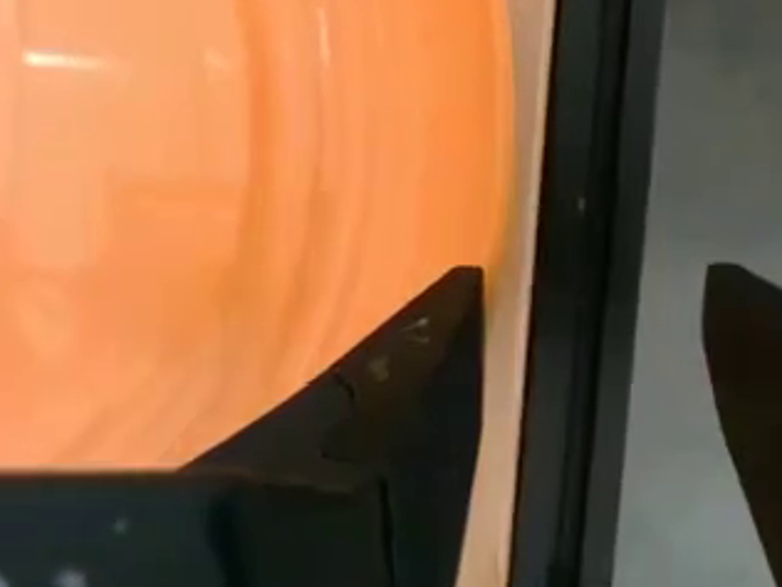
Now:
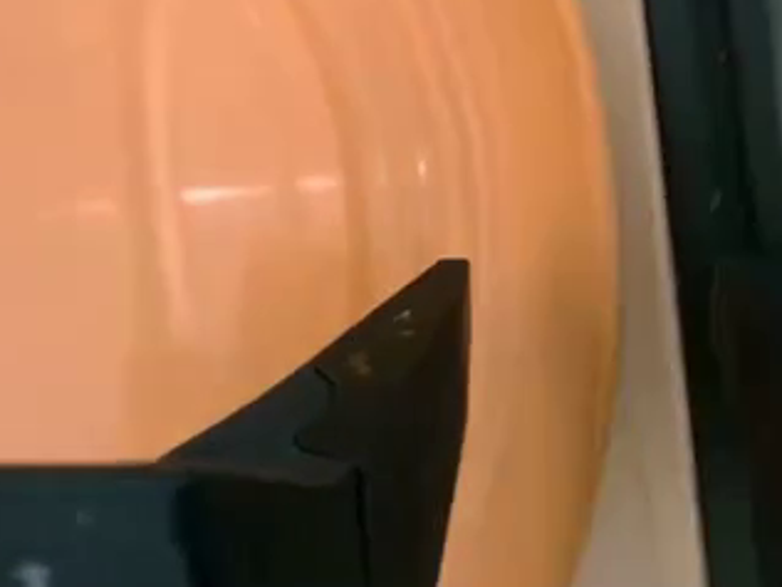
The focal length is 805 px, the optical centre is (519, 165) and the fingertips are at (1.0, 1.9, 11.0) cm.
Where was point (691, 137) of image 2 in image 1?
[573, 145]
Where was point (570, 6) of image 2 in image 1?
[494, 7]
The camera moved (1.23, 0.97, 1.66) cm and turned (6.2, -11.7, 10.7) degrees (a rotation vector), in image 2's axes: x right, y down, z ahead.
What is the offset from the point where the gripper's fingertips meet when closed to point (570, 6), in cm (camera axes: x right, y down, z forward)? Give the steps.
In image 1: (494, 7)
Lens distortion: small
Corrected for the turn = (494, 7) rotated by (-6.2, 11.7, -10.7) degrees = (637, 86)
Disparity in y = 86 - 6 = 80 px
Pixels from centre = 86 - 165 = -79 px
Depth = (focal length * move down - pixels from centre * move ahead) / disparity = (805 * 0.97 - (-79) * 1.66) / 80 = (780.85 - (-131.14)) / 80 = 911.99 / 80 = 11.4 cm
Right of the camera = (x - centre x) * depth / focal length = (570 - 519) * 11.4 / 805 = 0.7 cm
Down from the camera = (y - centre y) * depth / focal length = (6 - 165) * 11.4 / 805 = -2.3 cm
From the fingertips = (right, down, depth) - fingertips = (0.7, -2.3, 11.4) - (1.0, 1.9, 11.0) = (-0.3, -4.2, 0.4) cm
Between the fingers? no
